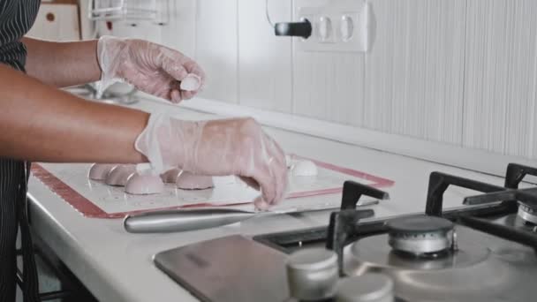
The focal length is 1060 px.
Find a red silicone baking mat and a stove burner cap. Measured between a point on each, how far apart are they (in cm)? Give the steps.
Red silicone baking mat: pixel (177, 198), depth ~ 153.4 cm
Stove burner cap: pixel (420, 235), depth ~ 111.5 cm
Difference across the image ~ 29.2 cm
Depth difference = 153.4 - 111.5 = 41.9 cm
Straight-line distance = sqrt(difference across the image**2 + depth difference**2) = sqrt(29.2**2 + 41.9**2) = 51.1 cm
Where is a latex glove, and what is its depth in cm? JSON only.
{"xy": [216, 151], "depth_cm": 127.5}
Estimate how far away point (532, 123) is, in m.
1.58
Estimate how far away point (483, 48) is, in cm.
164.3
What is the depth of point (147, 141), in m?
1.25
